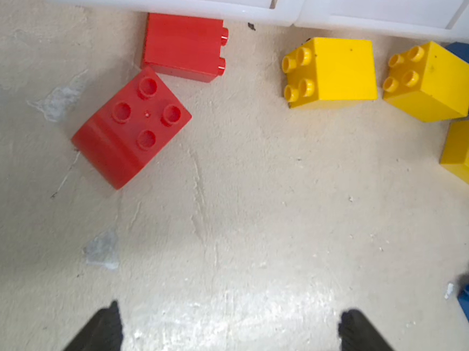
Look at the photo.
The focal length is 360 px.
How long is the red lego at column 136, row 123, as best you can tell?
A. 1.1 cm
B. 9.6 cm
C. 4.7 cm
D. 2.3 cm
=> C.
